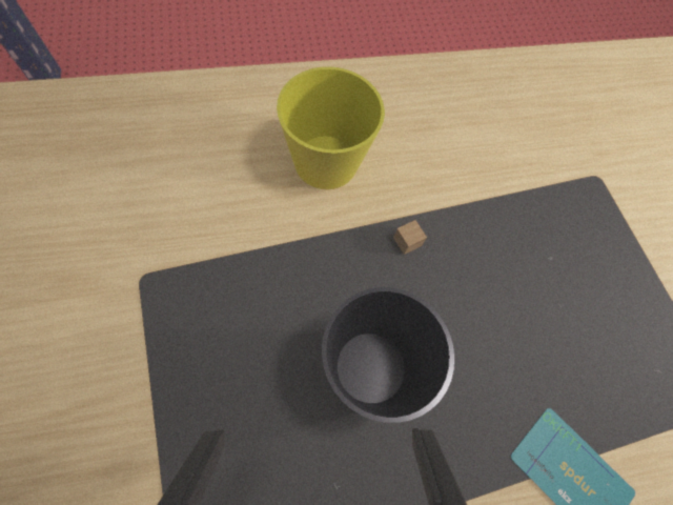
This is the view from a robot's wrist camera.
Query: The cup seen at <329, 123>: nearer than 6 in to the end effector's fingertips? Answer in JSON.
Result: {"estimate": false}
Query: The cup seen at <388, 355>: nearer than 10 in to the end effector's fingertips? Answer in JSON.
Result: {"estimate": true}
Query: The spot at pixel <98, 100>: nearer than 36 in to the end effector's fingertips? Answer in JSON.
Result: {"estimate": true}
